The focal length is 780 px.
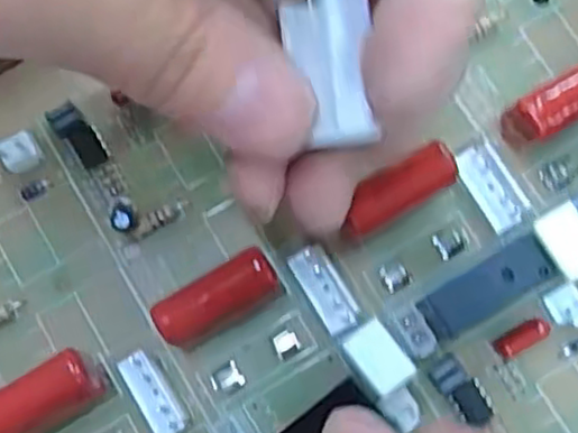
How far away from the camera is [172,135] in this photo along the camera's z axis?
188mm

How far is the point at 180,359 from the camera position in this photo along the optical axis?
17.9 cm

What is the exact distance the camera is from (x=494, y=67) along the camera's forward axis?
7.42 inches

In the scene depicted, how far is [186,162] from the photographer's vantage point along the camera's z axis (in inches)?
7.34

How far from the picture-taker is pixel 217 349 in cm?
17.9

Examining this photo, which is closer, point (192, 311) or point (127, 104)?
point (192, 311)

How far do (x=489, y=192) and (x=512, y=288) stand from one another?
0.03 metres

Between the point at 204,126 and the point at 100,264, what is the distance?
0.218 ft

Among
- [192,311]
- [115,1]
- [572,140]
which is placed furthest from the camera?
[572,140]

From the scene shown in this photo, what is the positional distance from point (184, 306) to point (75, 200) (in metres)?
0.04

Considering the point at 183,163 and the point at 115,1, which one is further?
the point at 183,163

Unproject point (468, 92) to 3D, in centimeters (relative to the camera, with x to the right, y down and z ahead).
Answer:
(4.3, -3.0, 18.7)

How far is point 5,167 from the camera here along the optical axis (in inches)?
7.37

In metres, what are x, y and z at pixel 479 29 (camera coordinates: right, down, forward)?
(0.046, -0.045, 0.188)

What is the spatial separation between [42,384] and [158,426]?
0.092ft

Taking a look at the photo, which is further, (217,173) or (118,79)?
(217,173)

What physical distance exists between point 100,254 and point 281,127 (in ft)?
0.24

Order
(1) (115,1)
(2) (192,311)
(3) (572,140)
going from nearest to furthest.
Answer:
(1) (115,1) < (2) (192,311) < (3) (572,140)

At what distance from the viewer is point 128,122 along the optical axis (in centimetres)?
18.9

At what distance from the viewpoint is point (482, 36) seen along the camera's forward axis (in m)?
0.19

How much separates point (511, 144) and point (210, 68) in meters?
0.09

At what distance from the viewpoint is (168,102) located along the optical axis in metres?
0.13

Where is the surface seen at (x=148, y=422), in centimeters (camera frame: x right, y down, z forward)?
(-3.1, 4.6, 17.4)
